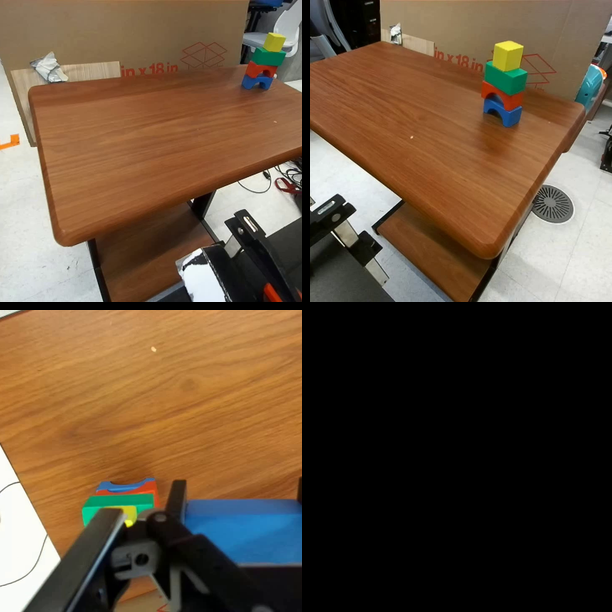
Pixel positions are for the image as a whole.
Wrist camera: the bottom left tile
(1) Tell me whether the stacked blocks at (121, 500) is closer to the camera than the blue block at (247, 532). (Y/N)
Solution: N
(2) Kindly provide the distance between the surface at (265, 466) and the blue block at (247, 532). Answer in mm.
Solution: approximately 223 mm
(3) Which is the closer of the two, the surface at (277, 567) or the surface at (119, 431)?
Solution: the surface at (277, 567)
(4) From where this photo was taken, how far away is the surface at (54, 514) in mm?
Solution: approximately 371 mm
(5) What's the distance from my viewpoint to the surface at (182, 410) in mm?
Solution: approximately 330 mm
